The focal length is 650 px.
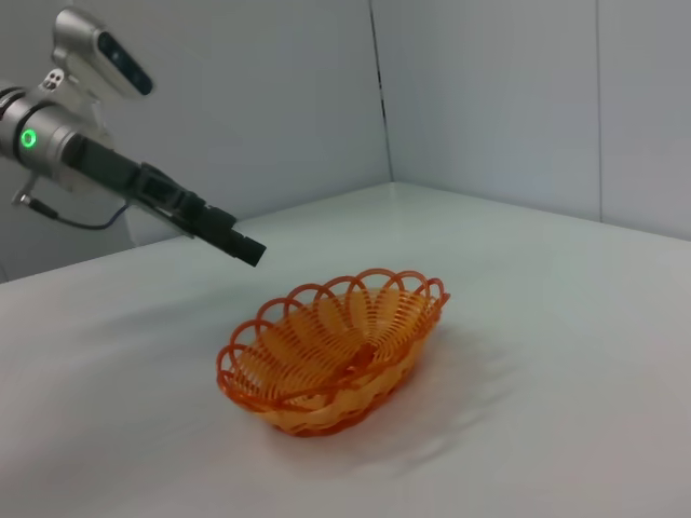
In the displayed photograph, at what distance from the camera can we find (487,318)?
1.597 ft

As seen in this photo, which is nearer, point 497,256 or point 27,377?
point 27,377

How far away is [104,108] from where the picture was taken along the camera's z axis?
0.810 metres

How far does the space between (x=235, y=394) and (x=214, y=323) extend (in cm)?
19.8

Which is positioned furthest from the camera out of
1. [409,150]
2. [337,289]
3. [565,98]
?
[409,150]

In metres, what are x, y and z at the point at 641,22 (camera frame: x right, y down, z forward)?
(0.250, -0.206, 0.571)

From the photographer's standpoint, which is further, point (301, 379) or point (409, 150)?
point (409, 150)

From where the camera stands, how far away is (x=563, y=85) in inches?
26.37

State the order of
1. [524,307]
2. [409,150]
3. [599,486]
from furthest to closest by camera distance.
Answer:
[409,150]
[524,307]
[599,486]

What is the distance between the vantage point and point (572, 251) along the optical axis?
23.44 inches

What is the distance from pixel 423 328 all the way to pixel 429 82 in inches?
21.66

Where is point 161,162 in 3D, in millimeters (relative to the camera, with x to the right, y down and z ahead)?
(-248, -128, 854)

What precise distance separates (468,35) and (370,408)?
54.4 centimetres

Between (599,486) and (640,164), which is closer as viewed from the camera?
(599,486)

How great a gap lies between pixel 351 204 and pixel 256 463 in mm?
589

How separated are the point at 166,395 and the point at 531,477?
0.250m

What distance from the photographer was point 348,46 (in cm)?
94.5

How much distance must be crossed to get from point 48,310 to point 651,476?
56.7cm

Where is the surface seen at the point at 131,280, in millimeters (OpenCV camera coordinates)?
(-240, 21, 714)

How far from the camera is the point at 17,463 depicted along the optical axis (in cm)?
39.2

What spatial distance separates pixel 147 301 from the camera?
63.8 cm

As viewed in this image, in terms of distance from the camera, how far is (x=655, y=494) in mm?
290

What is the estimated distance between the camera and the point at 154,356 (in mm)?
510
